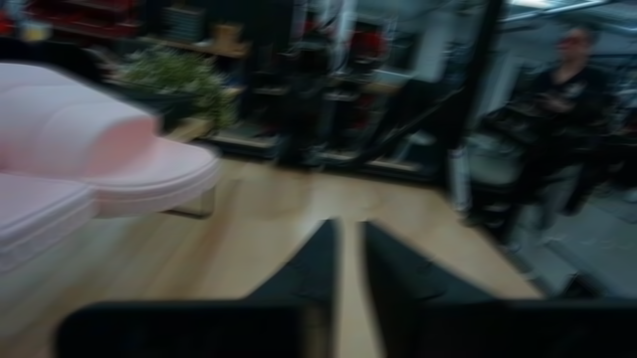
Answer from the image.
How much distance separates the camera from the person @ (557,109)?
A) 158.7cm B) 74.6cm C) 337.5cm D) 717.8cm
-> B)
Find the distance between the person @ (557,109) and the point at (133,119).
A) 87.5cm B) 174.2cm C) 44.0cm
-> A)
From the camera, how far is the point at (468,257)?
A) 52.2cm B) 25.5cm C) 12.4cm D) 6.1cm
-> A)
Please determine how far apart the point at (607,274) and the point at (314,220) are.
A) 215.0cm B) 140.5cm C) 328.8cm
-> C)
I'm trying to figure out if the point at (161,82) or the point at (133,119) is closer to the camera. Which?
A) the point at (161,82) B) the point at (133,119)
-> B)
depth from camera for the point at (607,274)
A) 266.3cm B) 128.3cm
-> A)
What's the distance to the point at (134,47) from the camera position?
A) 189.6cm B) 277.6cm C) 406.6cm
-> B)
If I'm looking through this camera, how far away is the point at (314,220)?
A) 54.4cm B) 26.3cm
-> A)
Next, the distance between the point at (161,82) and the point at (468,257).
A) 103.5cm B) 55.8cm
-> B)
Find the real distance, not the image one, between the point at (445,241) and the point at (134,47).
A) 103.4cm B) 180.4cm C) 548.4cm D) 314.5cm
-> D)
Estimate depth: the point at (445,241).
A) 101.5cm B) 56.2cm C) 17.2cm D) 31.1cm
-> B)
